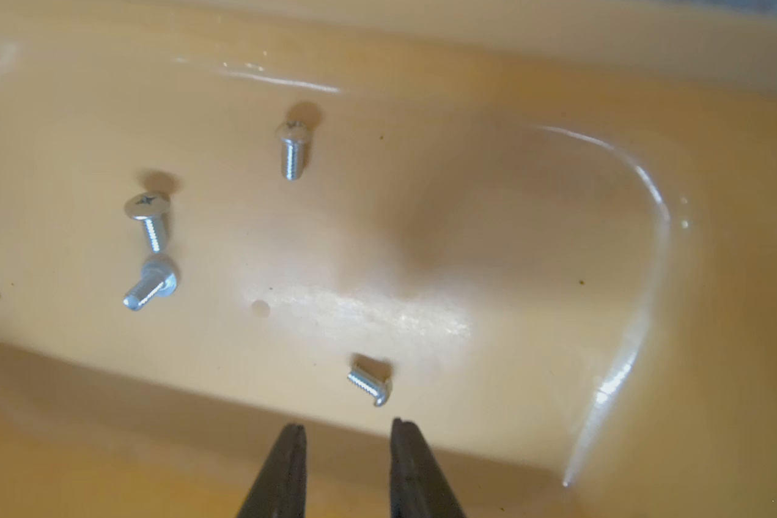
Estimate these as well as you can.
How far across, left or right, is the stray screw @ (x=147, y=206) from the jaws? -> 60 mm left
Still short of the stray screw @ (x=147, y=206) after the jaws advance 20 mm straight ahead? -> Yes
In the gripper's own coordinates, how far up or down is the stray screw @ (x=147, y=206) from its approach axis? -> 34 mm up
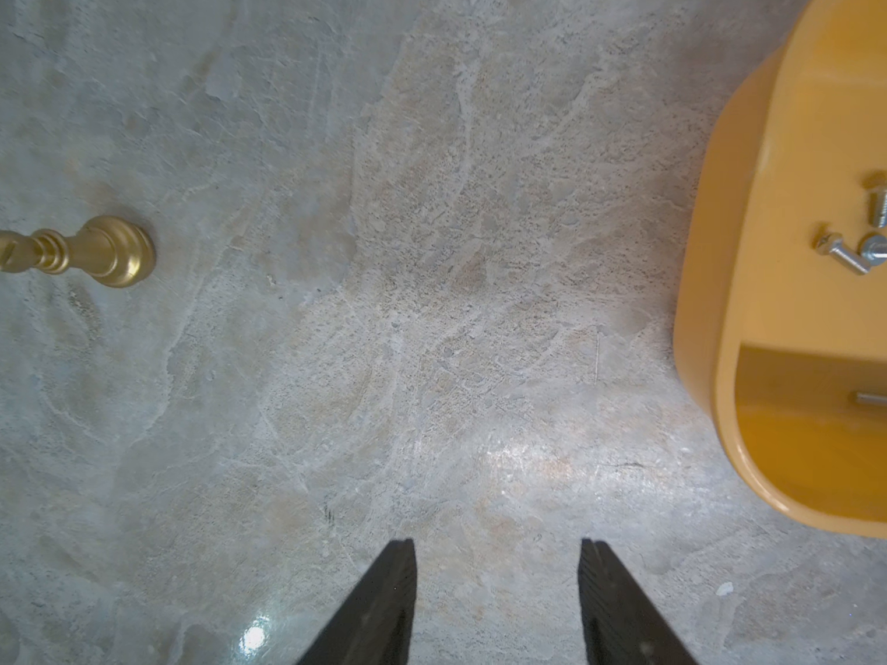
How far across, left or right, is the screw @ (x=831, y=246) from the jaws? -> 135 mm right
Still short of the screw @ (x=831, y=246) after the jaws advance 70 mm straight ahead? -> Yes
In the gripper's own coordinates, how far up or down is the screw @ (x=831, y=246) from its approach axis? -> 45 mm up
